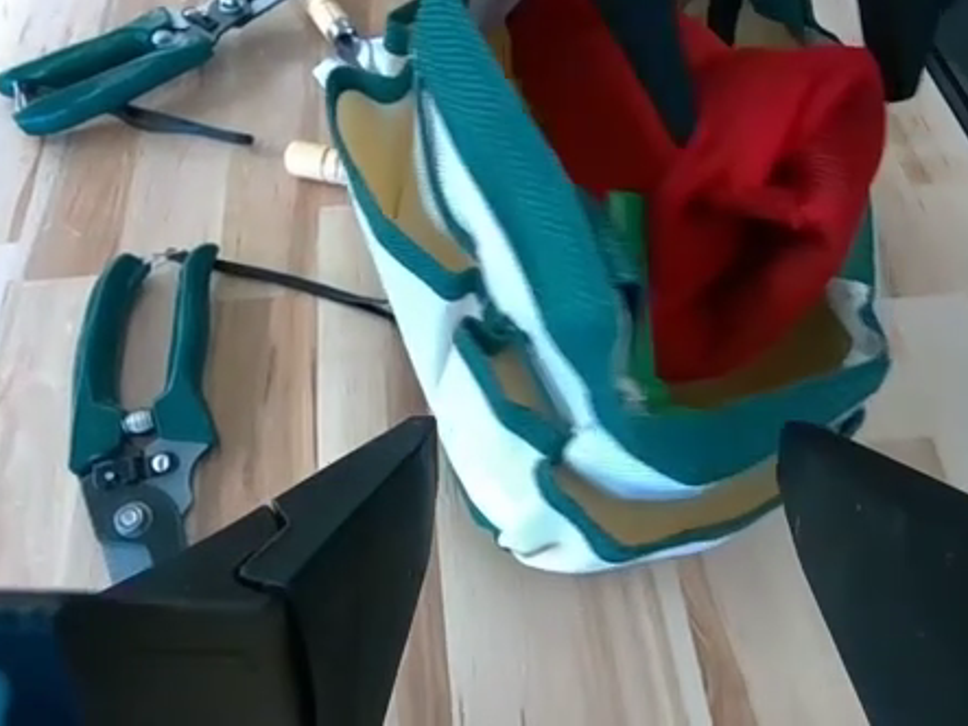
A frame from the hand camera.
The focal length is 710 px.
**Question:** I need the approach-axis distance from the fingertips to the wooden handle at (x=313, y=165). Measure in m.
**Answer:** 0.254

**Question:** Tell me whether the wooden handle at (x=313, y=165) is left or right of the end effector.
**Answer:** left

